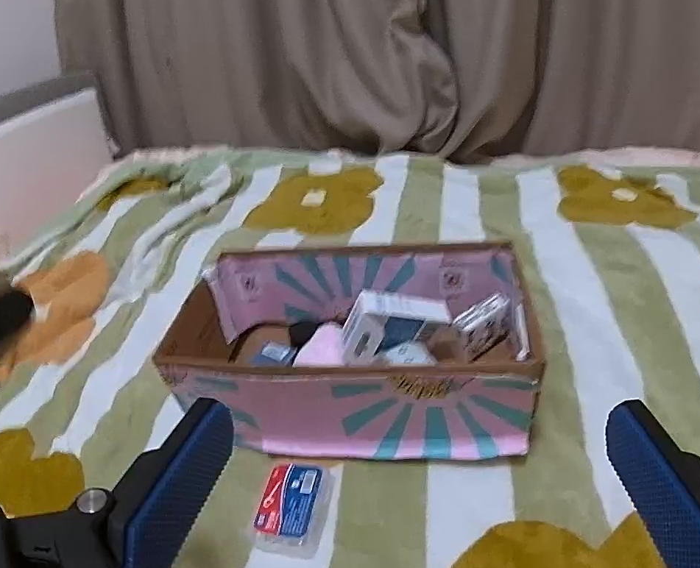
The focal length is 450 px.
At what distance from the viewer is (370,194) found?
81.0cm

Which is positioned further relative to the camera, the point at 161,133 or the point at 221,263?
the point at 161,133

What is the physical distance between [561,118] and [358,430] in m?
0.920

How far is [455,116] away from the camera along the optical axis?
36.78 inches

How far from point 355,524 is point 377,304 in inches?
7.32

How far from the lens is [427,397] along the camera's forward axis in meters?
0.318

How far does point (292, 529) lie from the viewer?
11.77 inches

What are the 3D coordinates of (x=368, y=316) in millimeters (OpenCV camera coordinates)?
(15, 27, 382)

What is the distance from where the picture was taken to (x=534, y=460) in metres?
0.335

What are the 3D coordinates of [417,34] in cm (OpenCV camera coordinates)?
(13.1, -53.9, 86.6)

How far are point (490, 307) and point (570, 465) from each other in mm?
170

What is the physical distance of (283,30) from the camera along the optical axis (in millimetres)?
941

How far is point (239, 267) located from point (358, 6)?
703mm

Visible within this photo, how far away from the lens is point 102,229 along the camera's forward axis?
733 millimetres

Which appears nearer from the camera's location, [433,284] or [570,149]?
[433,284]

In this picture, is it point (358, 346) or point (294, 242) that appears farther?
point (294, 242)

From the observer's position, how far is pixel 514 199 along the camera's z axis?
745 mm
